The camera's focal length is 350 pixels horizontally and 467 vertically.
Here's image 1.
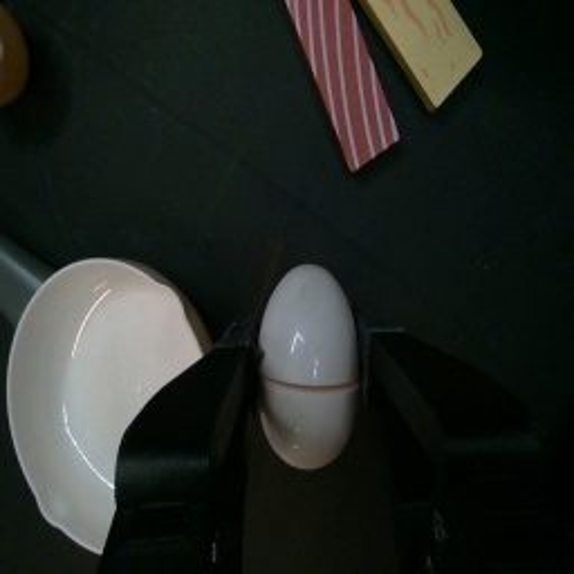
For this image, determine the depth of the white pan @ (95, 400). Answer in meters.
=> 0.189
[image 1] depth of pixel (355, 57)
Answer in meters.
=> 0.156
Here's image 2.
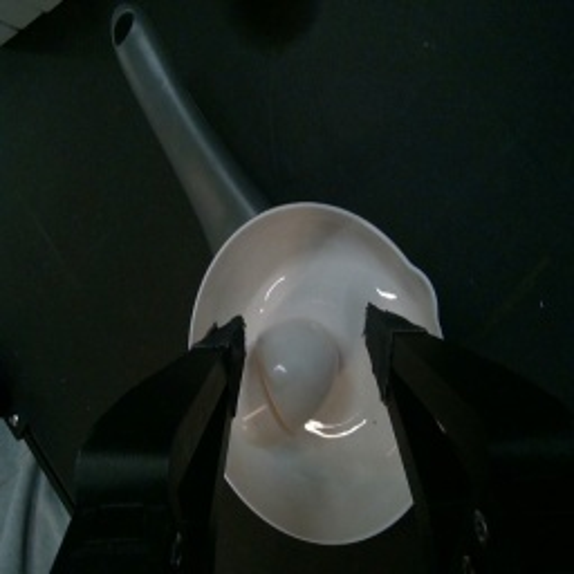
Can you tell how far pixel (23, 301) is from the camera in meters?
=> 0.247
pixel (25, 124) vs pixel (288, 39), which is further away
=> pixel (25, 124)
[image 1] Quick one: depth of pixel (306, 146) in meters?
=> 0.170
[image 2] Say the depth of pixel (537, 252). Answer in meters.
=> 0.141
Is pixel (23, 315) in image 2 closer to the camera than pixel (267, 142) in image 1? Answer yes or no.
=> No
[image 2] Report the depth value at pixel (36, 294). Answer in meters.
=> 0.241
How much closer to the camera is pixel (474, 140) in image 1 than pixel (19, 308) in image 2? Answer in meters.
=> 0.090
